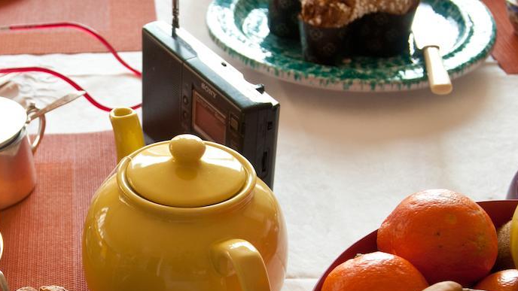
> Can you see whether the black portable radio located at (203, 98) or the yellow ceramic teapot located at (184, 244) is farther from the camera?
The black portable radio is further away.
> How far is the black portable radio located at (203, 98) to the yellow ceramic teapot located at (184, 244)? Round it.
About 0.19 metres, straight-line.
